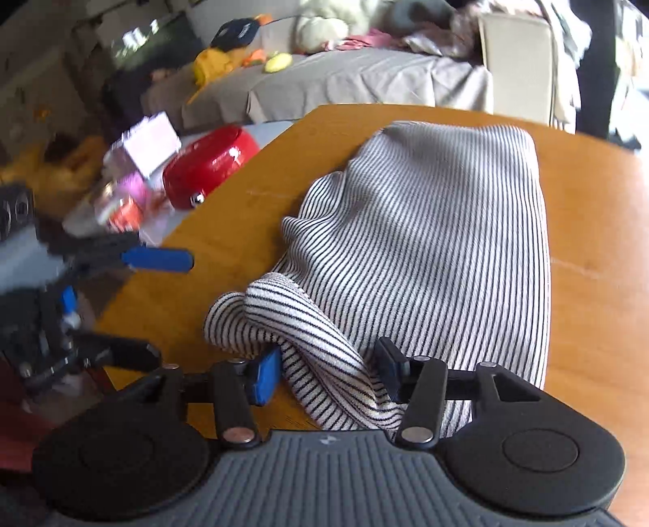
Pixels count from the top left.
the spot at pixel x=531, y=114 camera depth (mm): 721
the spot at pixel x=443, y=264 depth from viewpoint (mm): 178
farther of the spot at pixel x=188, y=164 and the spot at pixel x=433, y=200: spot at pixel x=188, y=164
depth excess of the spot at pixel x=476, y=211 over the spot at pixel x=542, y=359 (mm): 62
